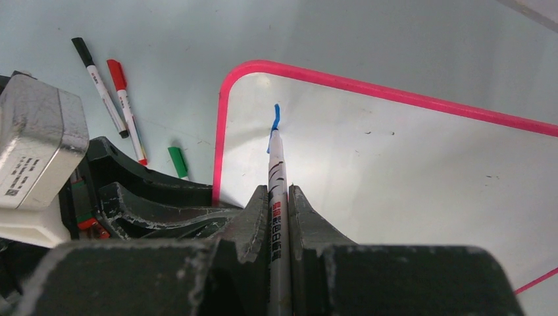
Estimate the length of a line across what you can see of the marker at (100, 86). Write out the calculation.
Physical span ~ 14.2 cm
Endpoints: (76, 37), (126, 137)
Span in pixels = sqrt((126 - 76)**2 + (137 - 37)**2) = 112 px
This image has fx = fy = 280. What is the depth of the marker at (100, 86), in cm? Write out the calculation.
Depth = focal length * physical span / span in pixels = 280 * 14.2 / 112 = 35.5 cm
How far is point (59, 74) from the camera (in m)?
0.356
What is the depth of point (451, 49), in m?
0.425
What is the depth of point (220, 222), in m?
0.225
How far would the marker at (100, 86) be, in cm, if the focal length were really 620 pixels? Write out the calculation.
Depth = focal length * physical span / span in pixels = 620 * 14.2 / 112 = 78.6 cm
